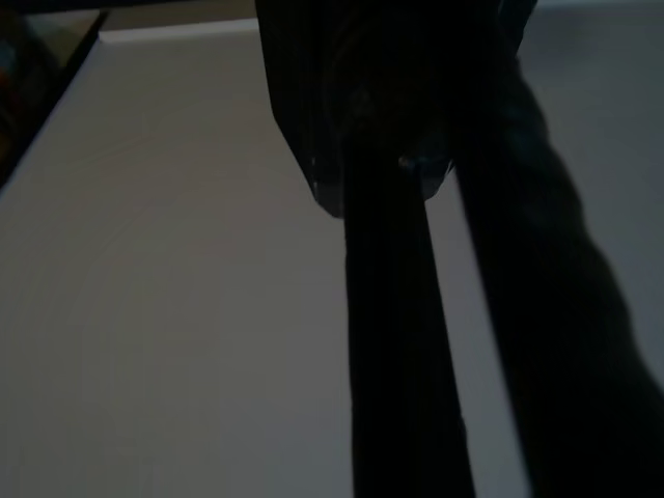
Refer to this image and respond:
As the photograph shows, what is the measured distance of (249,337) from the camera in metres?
0.41

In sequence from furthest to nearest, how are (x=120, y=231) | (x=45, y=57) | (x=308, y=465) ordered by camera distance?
(x=45, y=57) → (x=120, y=231) → (x=308, y=465)

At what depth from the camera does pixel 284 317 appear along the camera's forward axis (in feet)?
1.38

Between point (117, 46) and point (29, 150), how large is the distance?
0.779 feet

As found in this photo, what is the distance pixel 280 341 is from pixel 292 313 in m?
0.03

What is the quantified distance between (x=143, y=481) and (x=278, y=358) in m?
0.16

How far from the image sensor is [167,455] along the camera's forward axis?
0.37 metres

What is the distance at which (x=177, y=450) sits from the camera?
37.4 cm

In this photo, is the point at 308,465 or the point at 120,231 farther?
the point at 120,231

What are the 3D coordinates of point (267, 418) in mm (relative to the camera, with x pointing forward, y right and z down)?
(379, -62, 150)

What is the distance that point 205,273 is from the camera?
1.490 ft

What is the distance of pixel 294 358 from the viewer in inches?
15.77

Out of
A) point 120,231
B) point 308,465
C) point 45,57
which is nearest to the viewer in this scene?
point 308,465

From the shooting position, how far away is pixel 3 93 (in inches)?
29.62

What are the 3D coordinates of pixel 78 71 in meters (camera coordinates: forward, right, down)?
(0.671, -0.421, -0.304)

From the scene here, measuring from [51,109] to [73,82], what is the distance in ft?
0.21

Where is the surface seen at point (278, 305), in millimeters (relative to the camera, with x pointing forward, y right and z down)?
(427, -57, 51)

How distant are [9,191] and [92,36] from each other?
32.8cm

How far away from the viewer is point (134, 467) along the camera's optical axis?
1.219 feet

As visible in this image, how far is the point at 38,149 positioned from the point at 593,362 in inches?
28.63

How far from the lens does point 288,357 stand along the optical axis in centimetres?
40.2

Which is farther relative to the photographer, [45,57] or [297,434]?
[45,57]
